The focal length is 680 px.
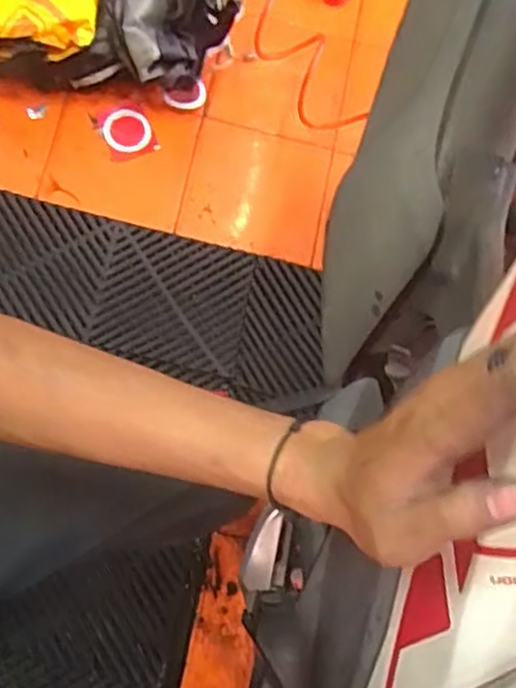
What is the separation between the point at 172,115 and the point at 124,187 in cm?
13.2

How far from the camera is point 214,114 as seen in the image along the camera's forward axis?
1.09 m

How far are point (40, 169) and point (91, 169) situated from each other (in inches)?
2.87

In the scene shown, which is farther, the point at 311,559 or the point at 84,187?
the point at 84,187

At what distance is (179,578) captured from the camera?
79.5cm

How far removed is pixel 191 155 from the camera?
1020 mm

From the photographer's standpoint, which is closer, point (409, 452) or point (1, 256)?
point (409, 452)

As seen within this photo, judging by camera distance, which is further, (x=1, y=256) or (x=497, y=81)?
(x=1, y=256)

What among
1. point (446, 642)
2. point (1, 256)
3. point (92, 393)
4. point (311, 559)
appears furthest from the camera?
point (1, 256)

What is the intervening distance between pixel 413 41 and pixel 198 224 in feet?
1.35

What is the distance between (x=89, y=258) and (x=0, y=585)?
528mm

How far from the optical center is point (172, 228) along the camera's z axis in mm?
976

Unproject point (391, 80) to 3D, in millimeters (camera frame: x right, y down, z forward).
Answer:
(111, -227, 669)

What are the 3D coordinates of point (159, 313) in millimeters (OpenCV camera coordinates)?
(-140, -39, 942)

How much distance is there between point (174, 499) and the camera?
561 millimetres

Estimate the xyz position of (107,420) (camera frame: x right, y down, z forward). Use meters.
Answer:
(-0.082, 0.042, 0.356)

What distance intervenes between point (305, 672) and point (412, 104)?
472 mm

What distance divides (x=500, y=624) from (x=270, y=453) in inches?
5.04

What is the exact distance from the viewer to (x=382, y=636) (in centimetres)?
36.9

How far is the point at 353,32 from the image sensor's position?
1.16 metres

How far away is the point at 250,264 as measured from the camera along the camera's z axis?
0.97m

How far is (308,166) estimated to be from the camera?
1031 millimetres

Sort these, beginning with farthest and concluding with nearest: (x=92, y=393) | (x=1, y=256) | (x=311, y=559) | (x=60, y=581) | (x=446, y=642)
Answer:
(x=1, y=256)
(x=60, y=581)
(x=311, y=559)
(x=92, y=393)
(x=446, y=642)
